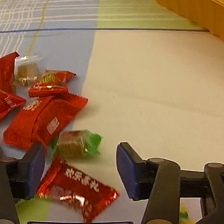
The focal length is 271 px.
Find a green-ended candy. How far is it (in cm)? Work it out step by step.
Pixel: (78, 143)
Edge pixels: (74, 130), (76, 158)
Apparent span = √((76 - 74)² + (158 - 130)²) = 28 px
Real span ≈ 2.1 cm
Distance from the camera = focal length · real span / apparent span = 271 · 2.1 / 28 = 20.3 cm
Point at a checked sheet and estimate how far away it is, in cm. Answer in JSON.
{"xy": [171, 107], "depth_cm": 22.0}
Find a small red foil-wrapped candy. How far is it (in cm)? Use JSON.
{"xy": [76, 189], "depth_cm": 18.0}
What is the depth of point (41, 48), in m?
0.297
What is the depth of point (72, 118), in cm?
23.3
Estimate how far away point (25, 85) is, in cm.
25.7
